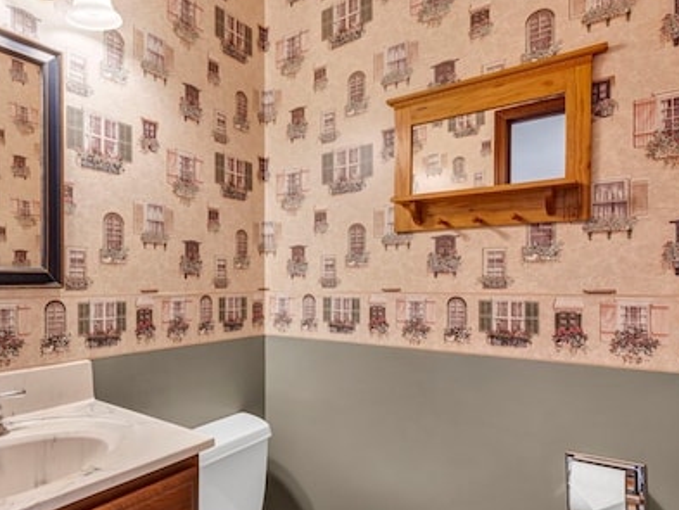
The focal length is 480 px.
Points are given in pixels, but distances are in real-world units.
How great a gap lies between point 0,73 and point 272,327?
1252 millimetres

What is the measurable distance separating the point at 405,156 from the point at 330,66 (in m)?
0.49

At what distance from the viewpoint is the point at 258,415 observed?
1874mm

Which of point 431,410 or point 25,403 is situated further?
point 431,410

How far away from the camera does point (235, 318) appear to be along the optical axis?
70.9 inches

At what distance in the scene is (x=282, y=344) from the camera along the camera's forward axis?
6.21ft

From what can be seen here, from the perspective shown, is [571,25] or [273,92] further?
[273,92]

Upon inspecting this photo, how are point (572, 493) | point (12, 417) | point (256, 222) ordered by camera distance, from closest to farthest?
point (12, 417) < point (572, 493) < point (256, 222)

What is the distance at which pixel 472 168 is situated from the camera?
5.10 feet

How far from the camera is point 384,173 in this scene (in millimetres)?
1702

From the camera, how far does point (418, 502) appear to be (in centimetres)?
159

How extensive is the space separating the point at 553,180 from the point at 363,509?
48.2 inches

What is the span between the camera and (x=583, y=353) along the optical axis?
141cm

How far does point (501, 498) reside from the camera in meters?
1.48

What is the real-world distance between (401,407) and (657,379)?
68 centimetres

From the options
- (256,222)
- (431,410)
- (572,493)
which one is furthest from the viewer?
(256,222)

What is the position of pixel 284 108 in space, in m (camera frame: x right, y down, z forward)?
(-0.23, -0.59, 1.95)

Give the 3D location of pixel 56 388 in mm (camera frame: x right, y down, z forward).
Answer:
(-771, 361, 1179)

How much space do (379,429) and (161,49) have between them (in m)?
1.48

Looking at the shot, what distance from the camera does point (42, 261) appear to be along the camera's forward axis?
1181 mm

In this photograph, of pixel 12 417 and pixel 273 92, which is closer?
pixel 12 417

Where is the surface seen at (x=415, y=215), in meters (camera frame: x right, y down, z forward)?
(0.23, -0.12, 1.63)

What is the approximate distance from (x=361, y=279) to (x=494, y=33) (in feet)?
2.76
